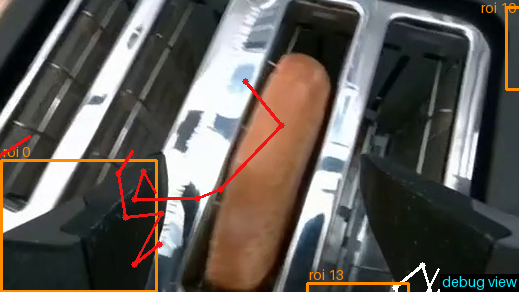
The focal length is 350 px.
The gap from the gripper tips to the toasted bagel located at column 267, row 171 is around 0.4 cm.
